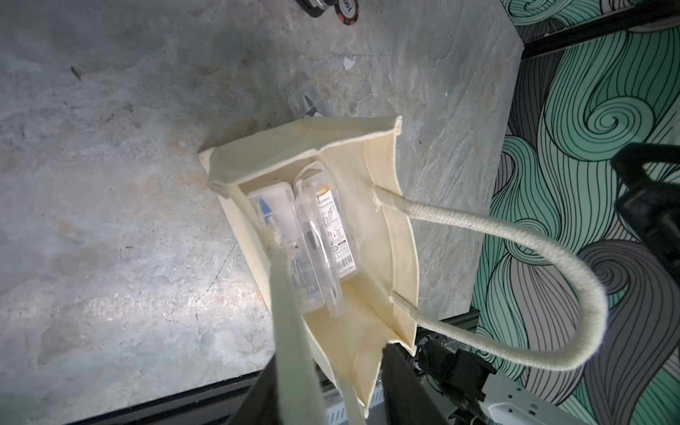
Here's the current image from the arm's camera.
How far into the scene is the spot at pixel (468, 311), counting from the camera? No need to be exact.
About 72 centimeters.
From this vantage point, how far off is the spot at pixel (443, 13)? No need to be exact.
About 44 centimeters.
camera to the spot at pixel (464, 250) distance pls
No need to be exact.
About 63 centimeters.
